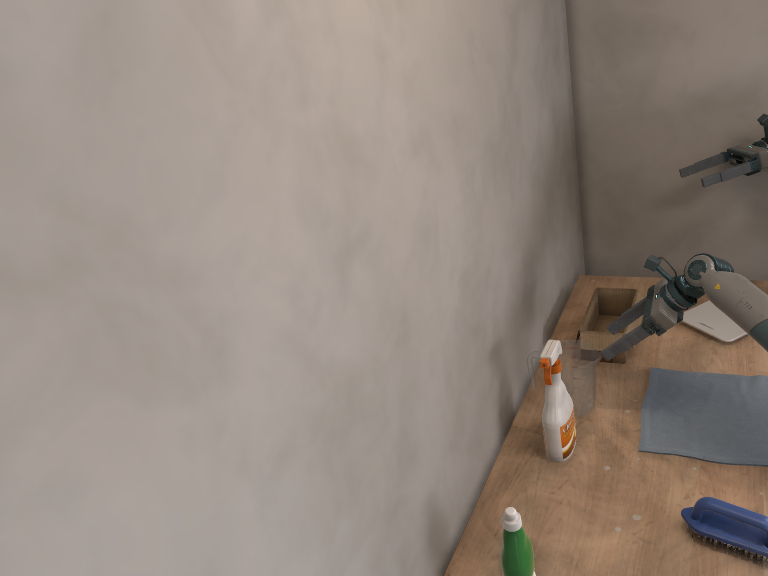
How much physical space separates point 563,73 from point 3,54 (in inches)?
65.22

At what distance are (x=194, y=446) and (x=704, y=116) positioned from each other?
172.3 centimetres

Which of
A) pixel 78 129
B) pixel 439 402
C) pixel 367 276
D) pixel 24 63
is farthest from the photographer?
pixel 439 402

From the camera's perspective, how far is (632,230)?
2082 mm

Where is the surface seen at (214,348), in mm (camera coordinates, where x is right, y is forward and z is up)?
(-172, 668, -61)

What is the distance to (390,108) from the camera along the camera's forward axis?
97.5 centimetres

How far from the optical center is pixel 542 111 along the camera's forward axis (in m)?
1.689

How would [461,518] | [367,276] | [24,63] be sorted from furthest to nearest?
[461,518], [367,276], [24,63]

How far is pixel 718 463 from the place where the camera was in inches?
51.98

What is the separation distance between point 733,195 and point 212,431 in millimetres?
1756

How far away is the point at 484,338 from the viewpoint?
1373mm

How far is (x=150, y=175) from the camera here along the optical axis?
0.588m

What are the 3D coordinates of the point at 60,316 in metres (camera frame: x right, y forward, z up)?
(-0.253, 0.516, -0.022)

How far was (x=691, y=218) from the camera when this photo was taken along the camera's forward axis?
1984mm

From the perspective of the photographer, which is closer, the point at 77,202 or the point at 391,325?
the point at 77,202

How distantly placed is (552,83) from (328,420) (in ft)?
4.163

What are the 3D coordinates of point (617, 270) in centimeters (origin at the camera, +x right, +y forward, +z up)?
(76.9, 217.0, 5.8)

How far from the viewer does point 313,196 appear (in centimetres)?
81.0

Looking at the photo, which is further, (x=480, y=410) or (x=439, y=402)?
(x=480, y=410)

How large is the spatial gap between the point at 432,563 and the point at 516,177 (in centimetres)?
85.2

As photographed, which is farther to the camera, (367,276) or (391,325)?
(391,325)

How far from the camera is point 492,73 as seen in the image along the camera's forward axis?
135.2cm

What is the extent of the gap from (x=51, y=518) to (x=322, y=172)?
485 mm
